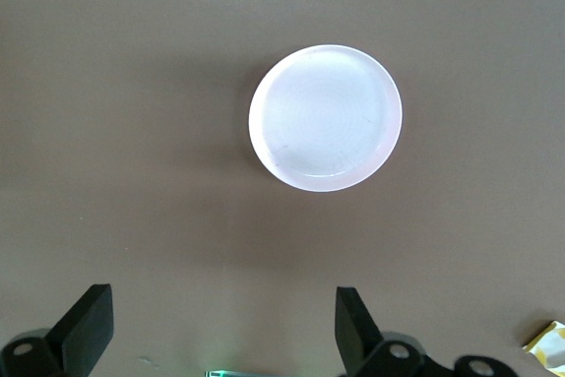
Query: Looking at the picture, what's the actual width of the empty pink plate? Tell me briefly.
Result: 184 mm
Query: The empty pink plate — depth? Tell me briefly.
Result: The depth is 470 mm.
